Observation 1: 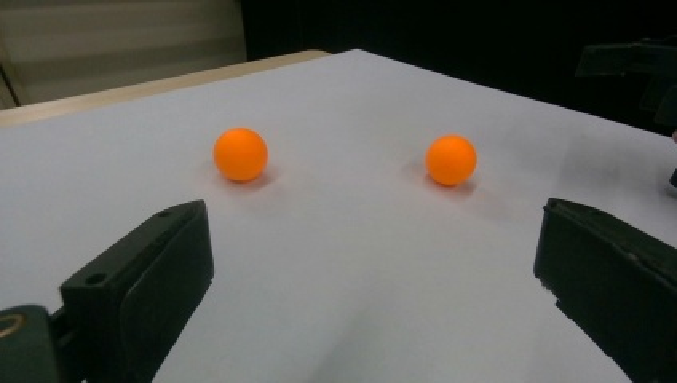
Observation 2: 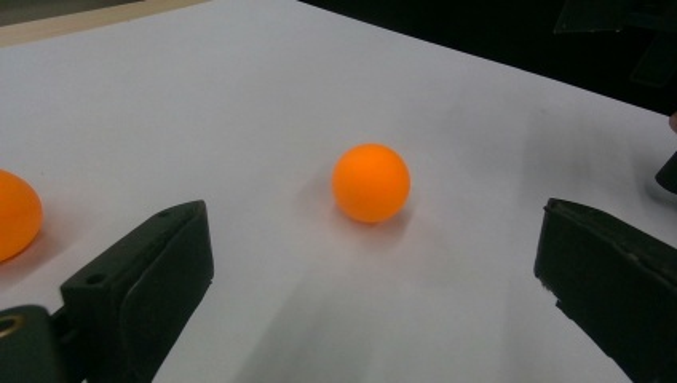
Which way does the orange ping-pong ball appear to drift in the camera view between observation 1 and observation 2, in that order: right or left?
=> Right.
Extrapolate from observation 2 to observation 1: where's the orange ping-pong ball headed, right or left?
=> Left.
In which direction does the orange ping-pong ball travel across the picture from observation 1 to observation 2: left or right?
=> Right.
